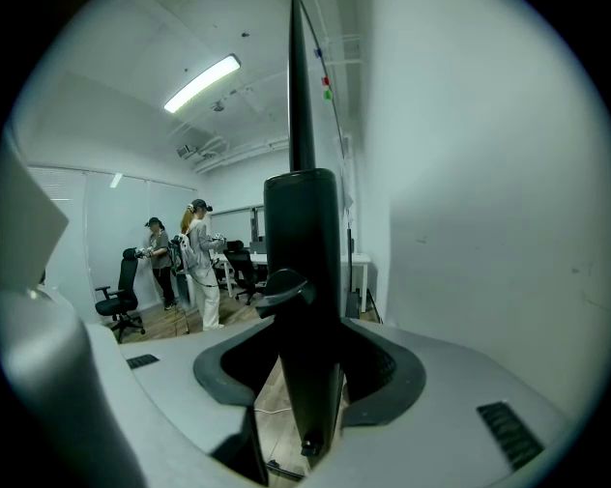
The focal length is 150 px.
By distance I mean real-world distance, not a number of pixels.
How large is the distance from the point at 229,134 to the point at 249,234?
2326 mm

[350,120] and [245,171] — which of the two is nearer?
[350,120]

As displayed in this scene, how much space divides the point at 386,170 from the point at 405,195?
53.7 cm

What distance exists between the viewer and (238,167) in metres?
2.905

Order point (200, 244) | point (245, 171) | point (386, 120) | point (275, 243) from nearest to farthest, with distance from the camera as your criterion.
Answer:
point (275, 243) < point (386, 120) < point (200, 244) < point (245, 171)

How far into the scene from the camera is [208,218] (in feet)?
10.514

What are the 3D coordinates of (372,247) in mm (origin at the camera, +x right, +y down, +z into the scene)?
(994, 57, 2047)

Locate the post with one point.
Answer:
(304, 287)

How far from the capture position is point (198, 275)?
4.595 feet

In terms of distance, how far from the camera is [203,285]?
4.686 ft

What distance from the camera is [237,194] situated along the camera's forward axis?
297.5cm

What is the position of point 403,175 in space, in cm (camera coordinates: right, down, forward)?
(71.3, -50.1, 88.8)

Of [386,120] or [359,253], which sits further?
[359,253]

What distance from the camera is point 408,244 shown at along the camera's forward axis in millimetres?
904

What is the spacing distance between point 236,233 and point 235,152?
1757 mm

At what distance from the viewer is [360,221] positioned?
2408 millimetres

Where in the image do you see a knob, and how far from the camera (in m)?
[283, 285], 0.083 m

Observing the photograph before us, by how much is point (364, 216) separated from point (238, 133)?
3206 mm

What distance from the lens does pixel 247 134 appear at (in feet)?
8.641
